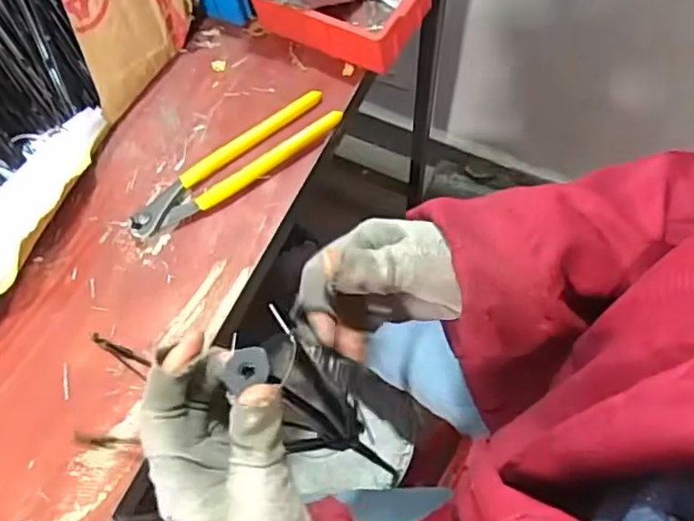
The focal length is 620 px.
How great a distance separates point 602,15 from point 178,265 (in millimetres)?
661

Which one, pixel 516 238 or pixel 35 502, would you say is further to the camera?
pixel 35 502

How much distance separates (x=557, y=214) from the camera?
34.7cm

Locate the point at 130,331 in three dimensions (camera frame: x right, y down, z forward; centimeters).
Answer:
(-16.9, 5.5, 49.0)

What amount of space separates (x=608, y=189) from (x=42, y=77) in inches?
17.75

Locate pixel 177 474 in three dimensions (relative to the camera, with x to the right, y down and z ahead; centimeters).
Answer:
(-7.6, 9.6, 28.4)

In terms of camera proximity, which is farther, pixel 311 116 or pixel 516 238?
pixel 311 116

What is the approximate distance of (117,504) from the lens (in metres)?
0.447

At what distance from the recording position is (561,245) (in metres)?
0.342

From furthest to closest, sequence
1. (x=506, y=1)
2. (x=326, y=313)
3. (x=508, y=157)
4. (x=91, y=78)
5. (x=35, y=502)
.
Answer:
(x=508, y=157) > (x=506, y=1) > (x=91, y=78) > (x=35, y=502) > (x=326, y=313)

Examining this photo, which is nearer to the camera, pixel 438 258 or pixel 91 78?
pixel 438 258

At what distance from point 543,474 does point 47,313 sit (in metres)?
0.393

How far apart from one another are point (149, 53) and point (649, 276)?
45.1 centimetres

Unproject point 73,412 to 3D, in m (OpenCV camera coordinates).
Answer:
(-0.204, 0.113, 0.470)

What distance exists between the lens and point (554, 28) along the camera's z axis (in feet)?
2.840

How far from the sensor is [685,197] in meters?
0.365

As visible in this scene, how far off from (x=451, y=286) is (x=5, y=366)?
0.361 metres

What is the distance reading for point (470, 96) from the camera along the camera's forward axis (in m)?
1.080

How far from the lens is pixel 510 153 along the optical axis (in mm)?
1155

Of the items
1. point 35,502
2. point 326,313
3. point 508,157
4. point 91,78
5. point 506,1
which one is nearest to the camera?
point 326,313

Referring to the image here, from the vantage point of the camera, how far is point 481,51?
974 millimetres

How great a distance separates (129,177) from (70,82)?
9.3cm

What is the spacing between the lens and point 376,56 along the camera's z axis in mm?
529
